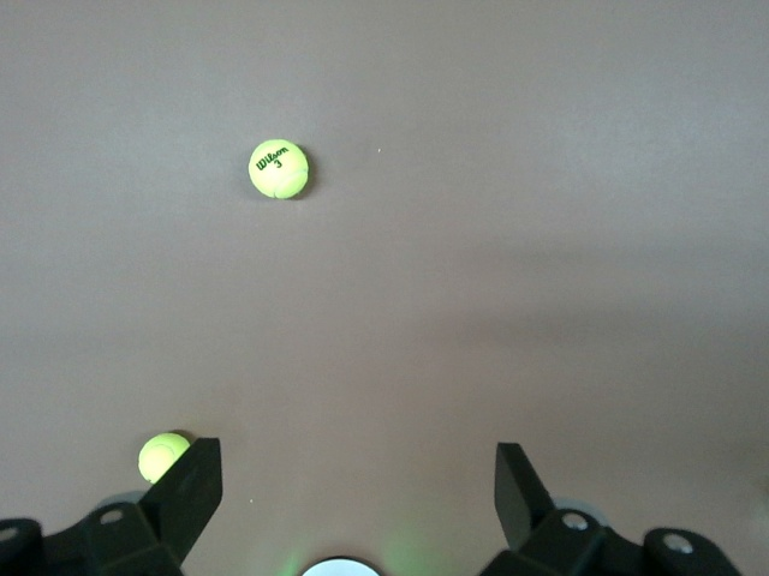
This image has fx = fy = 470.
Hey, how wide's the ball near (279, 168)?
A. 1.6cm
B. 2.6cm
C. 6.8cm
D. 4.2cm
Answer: C
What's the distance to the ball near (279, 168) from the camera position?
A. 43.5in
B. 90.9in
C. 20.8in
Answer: C
